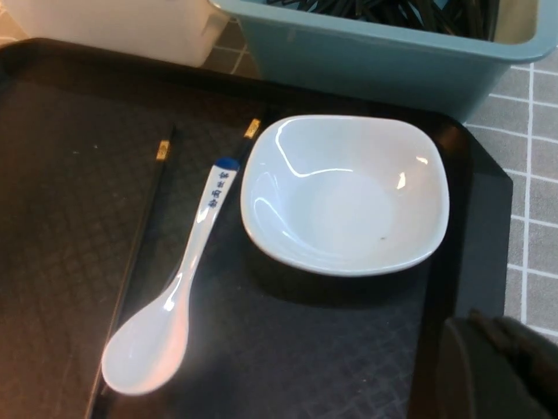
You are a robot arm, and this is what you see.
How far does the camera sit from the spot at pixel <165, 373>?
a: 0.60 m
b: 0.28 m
b
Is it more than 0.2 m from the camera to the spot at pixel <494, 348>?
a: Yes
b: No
b
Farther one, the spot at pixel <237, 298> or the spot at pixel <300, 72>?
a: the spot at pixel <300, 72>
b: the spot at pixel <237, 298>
a
